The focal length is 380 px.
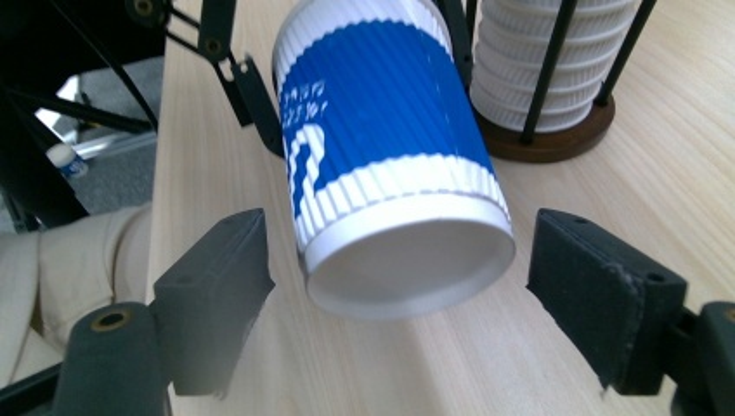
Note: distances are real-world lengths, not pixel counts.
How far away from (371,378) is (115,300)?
0.234 metres

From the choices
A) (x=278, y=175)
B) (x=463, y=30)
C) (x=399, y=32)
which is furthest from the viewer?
(x=278, y=175)

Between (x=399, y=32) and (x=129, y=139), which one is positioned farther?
(x=129, y=139)

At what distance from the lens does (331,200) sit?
0.307 feet

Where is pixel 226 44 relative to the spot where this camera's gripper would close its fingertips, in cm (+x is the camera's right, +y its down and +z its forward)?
(-5.7, -6.2, 1.6)

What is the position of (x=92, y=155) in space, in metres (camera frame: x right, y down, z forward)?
(-0.906, -0.173, 1.236)

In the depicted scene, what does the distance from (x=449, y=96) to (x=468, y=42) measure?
64 mm

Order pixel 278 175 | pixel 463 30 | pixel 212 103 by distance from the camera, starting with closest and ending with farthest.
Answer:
pixel 463 30 → pixel 278 175 → pixel 212 103

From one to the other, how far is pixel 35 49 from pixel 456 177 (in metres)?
1.491

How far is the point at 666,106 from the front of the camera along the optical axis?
0.258 metres

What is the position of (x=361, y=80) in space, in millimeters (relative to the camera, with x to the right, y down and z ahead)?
(-2, -35, 104)

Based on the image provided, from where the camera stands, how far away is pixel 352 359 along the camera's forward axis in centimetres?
18.5

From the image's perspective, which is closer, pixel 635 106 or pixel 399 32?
pixel 399 32

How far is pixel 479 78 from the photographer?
24.1cm

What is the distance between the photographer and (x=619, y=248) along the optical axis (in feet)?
0.248

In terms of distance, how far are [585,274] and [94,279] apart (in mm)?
350

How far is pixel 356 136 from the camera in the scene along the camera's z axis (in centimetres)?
9.7

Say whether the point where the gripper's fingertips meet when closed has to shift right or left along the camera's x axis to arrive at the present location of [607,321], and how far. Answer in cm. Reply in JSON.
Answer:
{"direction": "right", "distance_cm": 3.8}

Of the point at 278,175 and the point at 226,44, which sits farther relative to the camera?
the point at 278,175

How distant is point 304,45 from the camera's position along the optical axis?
0.396 feet

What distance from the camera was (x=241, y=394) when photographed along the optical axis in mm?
180

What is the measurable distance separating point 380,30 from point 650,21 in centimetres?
32.5

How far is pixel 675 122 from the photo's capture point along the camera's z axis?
249 millimetres

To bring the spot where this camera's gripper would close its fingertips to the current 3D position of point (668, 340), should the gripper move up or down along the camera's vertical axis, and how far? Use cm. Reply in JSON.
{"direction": "down", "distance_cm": 1.7}

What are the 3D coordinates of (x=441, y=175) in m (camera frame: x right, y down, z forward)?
(0.018, -0.008, 0.091)

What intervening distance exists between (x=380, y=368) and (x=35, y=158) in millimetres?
468

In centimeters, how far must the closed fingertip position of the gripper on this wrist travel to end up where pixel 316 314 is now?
10.7
